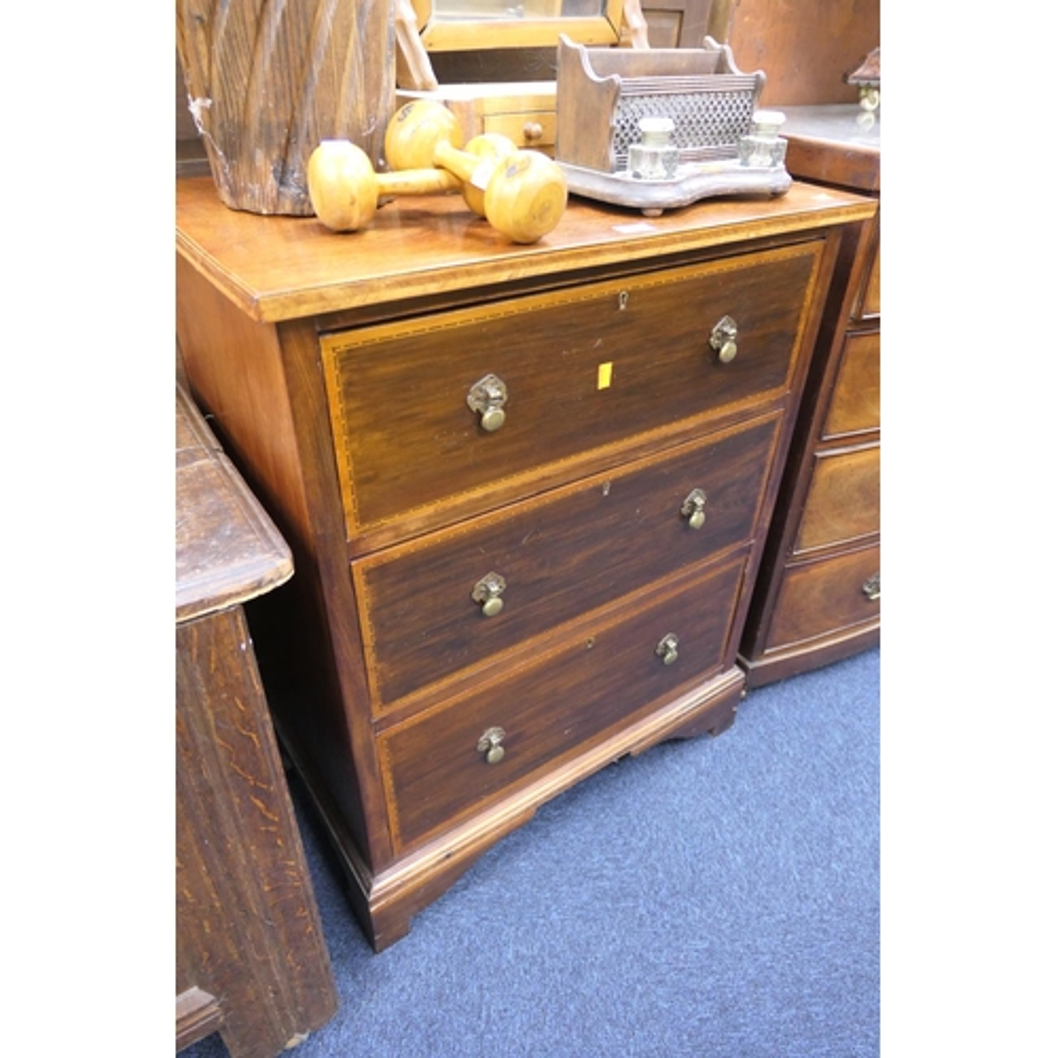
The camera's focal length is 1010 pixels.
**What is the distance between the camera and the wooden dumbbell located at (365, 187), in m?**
The camera sees the wooden dumbbell located at (365, 187) at a depth of 0.904 m.

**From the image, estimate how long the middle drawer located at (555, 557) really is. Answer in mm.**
The longest visible dimension of the middle drawer located at (555, 557) is 514 mm.

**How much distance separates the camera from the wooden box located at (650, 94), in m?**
The wooden box located at (650, 94) lies at roughly 1.066 m from the camera.

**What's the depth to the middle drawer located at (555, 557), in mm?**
From the lens, the middle drawer located at (555, 557) is about 1170 mm away.

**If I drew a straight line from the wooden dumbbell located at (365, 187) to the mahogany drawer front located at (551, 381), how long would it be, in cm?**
From the wooden dumbbell located at (365, 187) to the mahogany drawer front located at (551, 381) it is 26.1 cm.

